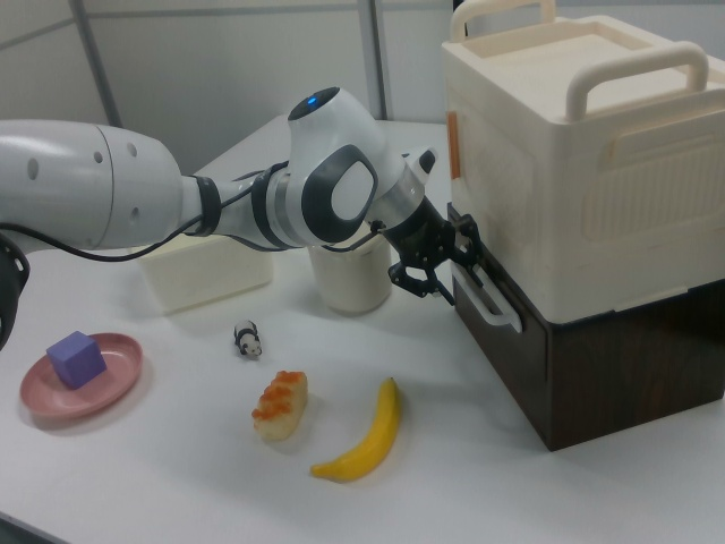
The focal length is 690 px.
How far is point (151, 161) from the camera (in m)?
0.587
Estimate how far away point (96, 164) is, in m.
0.553
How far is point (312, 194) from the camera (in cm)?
72.5
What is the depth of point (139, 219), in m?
0.583
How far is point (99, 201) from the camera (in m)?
0.556
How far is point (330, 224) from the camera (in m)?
0.737
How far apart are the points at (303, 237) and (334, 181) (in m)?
0.073
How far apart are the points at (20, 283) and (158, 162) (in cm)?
15.1
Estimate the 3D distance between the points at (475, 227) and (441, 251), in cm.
5.4
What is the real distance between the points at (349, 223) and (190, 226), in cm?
17.2
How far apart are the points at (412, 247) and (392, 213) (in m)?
0.064
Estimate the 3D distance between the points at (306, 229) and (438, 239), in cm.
22.7
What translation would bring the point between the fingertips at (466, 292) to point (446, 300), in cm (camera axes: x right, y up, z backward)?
-2.8, -1.1, 0.7
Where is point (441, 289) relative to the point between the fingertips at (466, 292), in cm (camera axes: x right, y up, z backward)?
-3.8, 0.5, 2.1
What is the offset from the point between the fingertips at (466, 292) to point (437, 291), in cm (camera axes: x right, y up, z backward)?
-4.3, 0.2, 2.5
